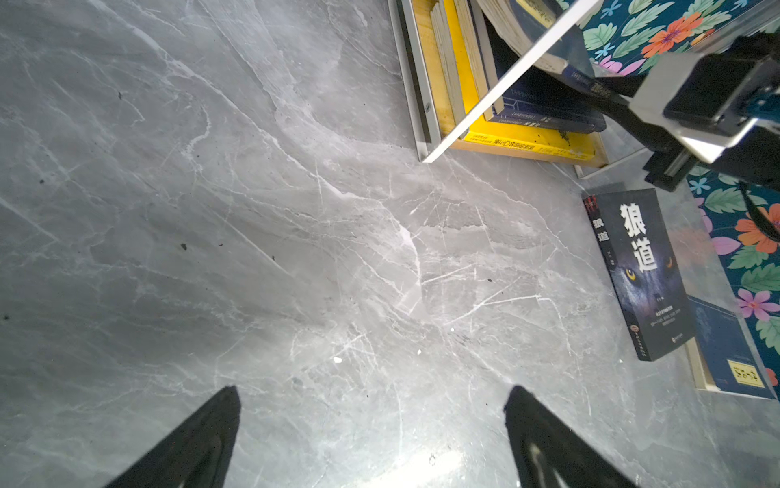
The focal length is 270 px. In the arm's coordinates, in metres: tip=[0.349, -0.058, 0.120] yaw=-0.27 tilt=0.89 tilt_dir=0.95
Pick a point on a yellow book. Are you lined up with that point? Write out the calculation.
Yellow book: pixel (527, 141)
Where the gripper would land, going straight down: (309, 382)
Error right in the image ≈ 0.195 m
Error up in the image ≈ 0.206 m
Image right, in the arm's axes = (cos(yaw), sin(yaw)) = (cos(-0.27), sin(-0.27)) = (0.964, -0.267)
Image up, in the arm's axes = (-sin(yaw), cos(yaw)) = (0.267, 0.964)
Move = error right · image right + error up · image up = 0.195 · (0.964, -0.267) + 0.206 · (0.267, 0.964) = (0.243, 0.147) m
New position = tip + move = (0.349, -0.058) + (0.243, 0.147) = (0.592, 0.089) m
Distance to move = √(0.243² + 0.147²) = 0.284 m
Lined up (within 0.02 m)? 0.284 ≥ 0.02, so no
